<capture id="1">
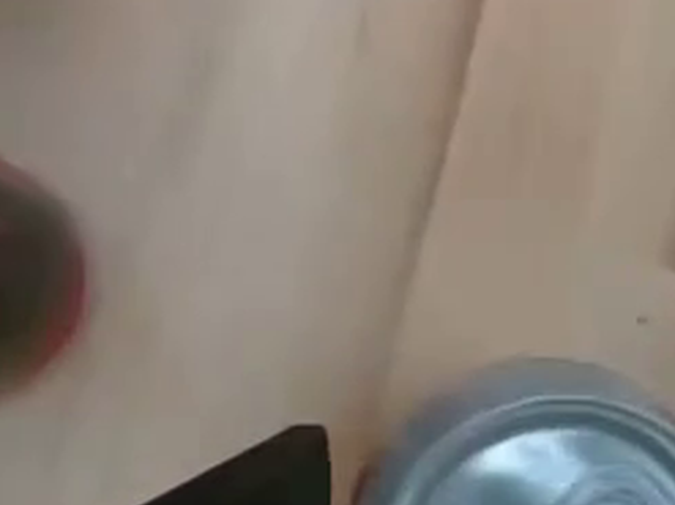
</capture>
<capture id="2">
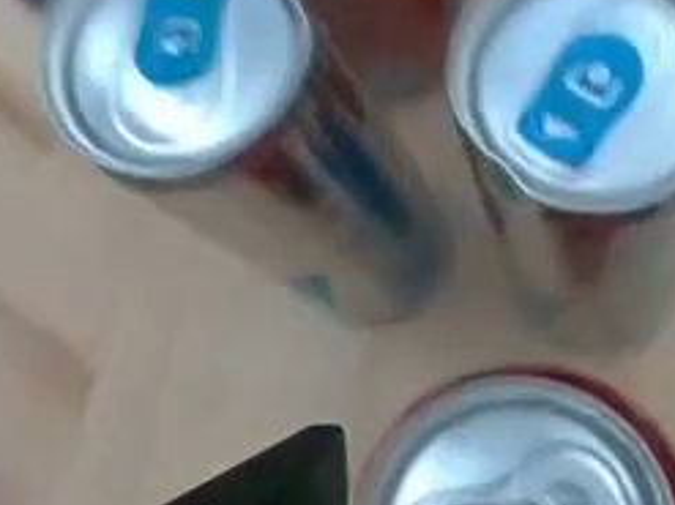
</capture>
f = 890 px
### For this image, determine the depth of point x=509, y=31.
158 millimeters

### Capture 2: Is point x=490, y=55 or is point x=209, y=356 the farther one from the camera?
point x=209, y=356

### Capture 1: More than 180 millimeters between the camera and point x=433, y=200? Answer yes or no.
yes

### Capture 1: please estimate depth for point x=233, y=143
259 millimeters

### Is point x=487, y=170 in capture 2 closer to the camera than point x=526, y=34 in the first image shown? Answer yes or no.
yes

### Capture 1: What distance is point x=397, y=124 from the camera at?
257 millimeters

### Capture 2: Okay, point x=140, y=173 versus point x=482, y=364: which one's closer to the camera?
point x=140, y=173

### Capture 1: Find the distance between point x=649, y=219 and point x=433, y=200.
63 millimeters

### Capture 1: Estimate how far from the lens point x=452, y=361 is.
245 millimeters

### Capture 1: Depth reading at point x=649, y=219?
248 millimeters

